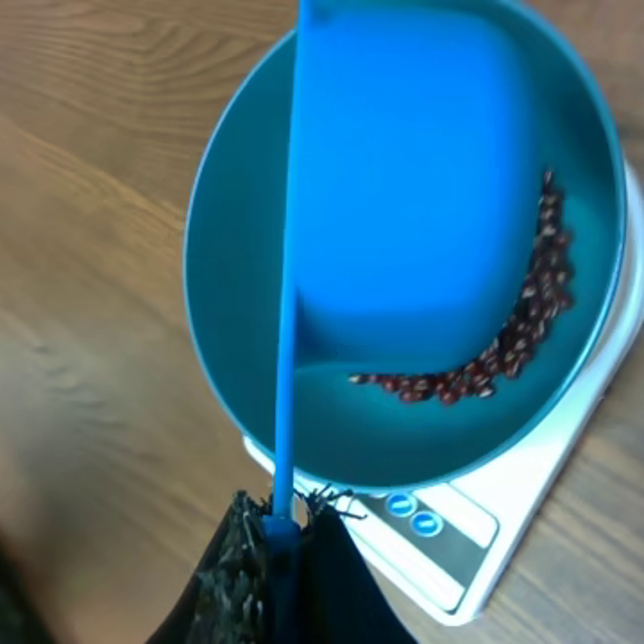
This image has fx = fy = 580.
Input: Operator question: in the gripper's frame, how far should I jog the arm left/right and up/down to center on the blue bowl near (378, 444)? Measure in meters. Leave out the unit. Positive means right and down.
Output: +0.029, +0.063
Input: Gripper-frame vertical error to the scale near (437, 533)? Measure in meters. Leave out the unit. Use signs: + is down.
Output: +0.124
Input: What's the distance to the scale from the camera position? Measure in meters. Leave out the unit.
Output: 0.259
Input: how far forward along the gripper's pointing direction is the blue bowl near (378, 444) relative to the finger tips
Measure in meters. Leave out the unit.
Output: 0.109
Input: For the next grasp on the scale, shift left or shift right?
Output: right
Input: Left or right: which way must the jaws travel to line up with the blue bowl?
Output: right
